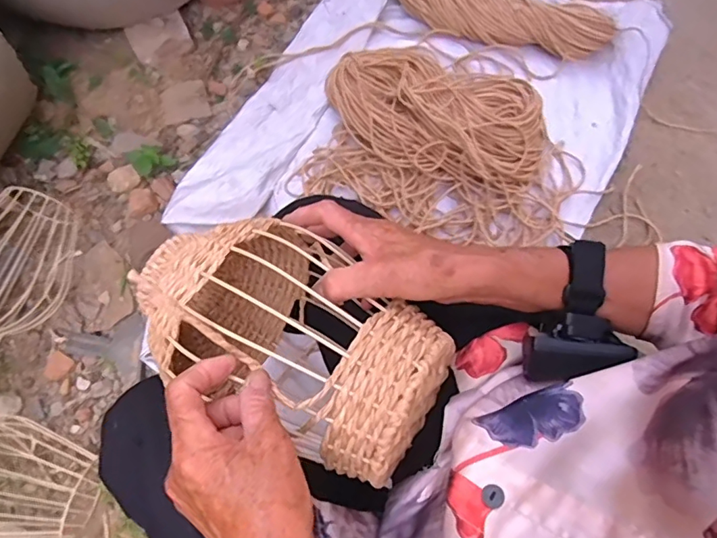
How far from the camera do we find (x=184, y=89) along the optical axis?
1061 mm

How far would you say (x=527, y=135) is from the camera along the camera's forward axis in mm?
983

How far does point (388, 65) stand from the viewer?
105.0 cm

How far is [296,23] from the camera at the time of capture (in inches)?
45.83

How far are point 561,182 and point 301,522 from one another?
907 millimetres

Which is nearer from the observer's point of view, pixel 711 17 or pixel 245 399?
pixel 245 399

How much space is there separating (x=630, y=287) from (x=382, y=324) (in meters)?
0.174

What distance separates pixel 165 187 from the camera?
3.216 ft

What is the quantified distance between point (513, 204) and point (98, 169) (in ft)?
2.676

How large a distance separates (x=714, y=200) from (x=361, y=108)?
28.17 inches

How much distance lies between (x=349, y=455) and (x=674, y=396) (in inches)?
7.68

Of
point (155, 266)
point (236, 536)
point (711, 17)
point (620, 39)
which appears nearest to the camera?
point (236, 536)

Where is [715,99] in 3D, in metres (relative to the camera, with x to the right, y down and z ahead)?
(0.789, -0.375, 1.118)

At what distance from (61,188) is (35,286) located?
0.672ft

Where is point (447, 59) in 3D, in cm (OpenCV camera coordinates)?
(19.8, -46.3, 112.8)

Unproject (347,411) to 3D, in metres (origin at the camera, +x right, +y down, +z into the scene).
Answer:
(-0.007, 0.092, 0.329)

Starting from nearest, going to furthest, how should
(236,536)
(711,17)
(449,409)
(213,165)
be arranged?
(236,536) < (449,409) < (213,165) < (711,17)

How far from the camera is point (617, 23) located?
113.8 cm

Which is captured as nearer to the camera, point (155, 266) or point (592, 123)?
point (155, 266)

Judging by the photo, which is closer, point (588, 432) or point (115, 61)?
point (588, 432)

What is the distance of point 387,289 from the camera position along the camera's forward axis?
355 millimetres

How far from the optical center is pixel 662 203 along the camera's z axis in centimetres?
97.5

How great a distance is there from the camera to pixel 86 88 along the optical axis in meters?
1.068
